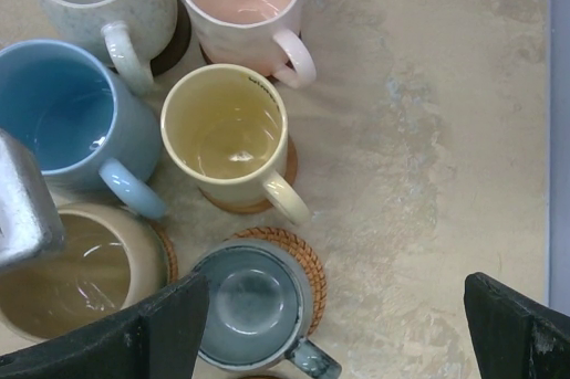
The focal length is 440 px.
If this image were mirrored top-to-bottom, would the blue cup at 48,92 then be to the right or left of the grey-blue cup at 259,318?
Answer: Left
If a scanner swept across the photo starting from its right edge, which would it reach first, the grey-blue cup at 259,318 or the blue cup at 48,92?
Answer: The grey-blue cup
